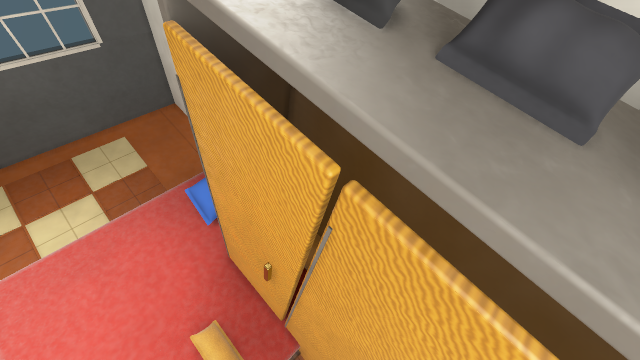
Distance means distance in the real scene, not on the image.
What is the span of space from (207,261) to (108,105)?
2.05 meters

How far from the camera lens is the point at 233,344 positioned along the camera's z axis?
1671 mm

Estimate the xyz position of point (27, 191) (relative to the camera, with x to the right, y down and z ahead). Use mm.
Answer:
(-2531, 100, 2382)

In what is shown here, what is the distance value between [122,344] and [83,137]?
2226 mm

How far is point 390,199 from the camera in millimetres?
1166

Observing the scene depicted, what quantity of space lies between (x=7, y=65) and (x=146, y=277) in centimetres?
193.4

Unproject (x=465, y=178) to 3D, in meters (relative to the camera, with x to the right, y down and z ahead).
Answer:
(0.186, -0.002, 0.352)

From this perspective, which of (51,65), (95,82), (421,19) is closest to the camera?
(421,19)

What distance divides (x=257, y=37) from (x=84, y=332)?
2.02m

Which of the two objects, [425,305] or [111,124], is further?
[111,124]

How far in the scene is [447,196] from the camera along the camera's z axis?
14.04 inches

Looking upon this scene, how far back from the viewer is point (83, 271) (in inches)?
69.30

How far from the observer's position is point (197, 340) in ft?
5.18

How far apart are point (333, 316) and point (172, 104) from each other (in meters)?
3.25

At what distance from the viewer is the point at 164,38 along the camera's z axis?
245.9cm

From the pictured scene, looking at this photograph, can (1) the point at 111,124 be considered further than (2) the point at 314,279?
Yes

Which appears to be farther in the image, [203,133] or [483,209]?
[203,133]

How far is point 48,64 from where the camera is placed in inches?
87.46

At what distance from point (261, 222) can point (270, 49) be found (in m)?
0.61

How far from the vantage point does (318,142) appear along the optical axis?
1.33 meters

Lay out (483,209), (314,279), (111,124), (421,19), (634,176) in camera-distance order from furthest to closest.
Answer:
(111,124), (314,279), (421,19), (634,176), (483,209)

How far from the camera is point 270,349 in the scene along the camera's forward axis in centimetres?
168.8

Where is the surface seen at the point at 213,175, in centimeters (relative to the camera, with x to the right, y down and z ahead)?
(-41.6, -1.8, 107.6)
